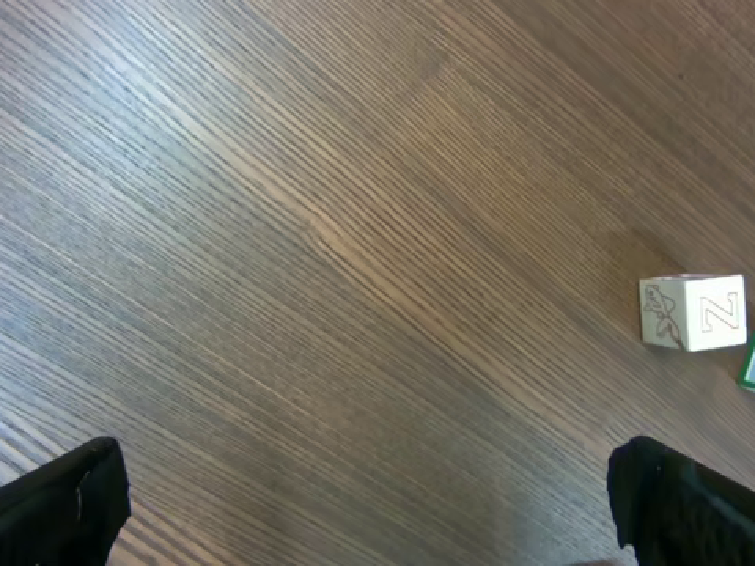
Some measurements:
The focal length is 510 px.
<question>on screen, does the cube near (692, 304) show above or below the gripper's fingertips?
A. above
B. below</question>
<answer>A.</answer>
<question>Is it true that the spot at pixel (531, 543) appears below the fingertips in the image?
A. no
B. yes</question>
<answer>B.</answer>
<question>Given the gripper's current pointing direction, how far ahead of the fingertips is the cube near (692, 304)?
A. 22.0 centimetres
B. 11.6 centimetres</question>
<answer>B.</answer>
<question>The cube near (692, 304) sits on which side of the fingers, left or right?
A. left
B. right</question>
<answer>B.</answer>
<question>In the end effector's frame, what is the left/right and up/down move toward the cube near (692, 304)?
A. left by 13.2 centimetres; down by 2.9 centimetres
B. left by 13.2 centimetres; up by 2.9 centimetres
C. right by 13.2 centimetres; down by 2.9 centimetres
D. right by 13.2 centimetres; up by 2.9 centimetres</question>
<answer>C.</answer>
